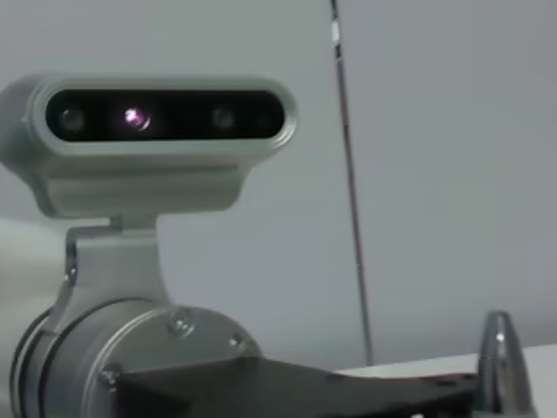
By my estimate, the surface at (236,102) is 0.339 m from the camera.
By my estimate, the surface at (318,142) is 0.739 m from the camera.
By my estimate, the surface at (390,268) is 0.766 m from the camera.
By my estimate, the surface at (468,290) is 0.773 m from the camera.
By my estimate, the surface at (83,20) is 0.711 m from the camera.
By my estimate, the surface at (516,272) is 0.771 m from the camera.
Straight-line distance, the surface at (83,20) to the surface at (236,102): 0.400 m.
